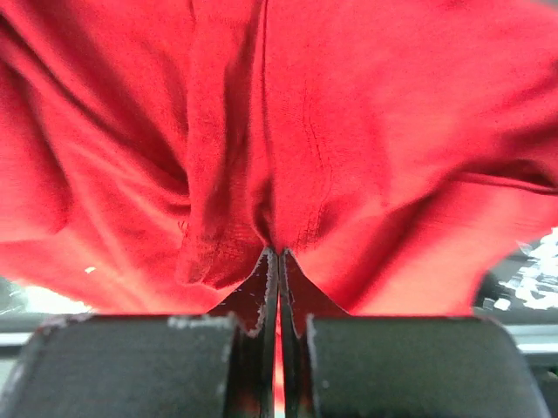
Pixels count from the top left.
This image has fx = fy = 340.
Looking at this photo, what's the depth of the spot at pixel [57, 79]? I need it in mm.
127 millimetres
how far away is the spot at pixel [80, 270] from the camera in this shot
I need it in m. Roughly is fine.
0.18 metres
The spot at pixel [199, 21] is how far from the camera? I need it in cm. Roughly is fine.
12 centimetres
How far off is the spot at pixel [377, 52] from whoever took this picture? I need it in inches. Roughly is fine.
5 inches
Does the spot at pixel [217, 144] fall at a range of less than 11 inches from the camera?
Yep
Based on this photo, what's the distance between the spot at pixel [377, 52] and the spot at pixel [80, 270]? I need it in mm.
179 millimetres
